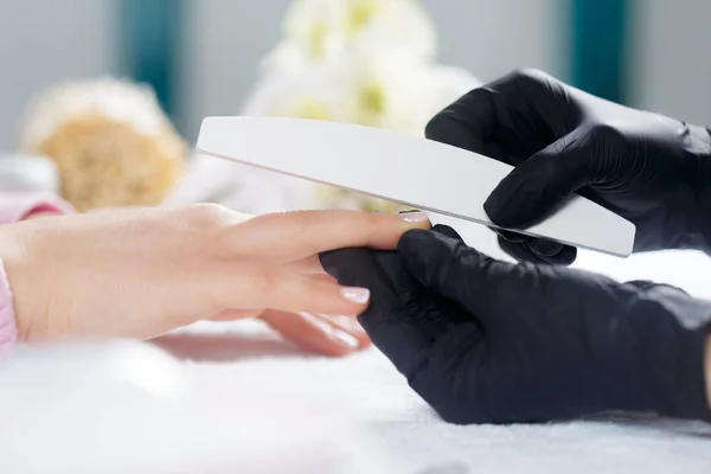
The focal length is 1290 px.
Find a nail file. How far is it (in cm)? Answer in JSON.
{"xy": [403, 173], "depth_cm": 49.7}
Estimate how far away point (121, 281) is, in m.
0.539
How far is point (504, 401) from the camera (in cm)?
46.1
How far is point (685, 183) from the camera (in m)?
0.580
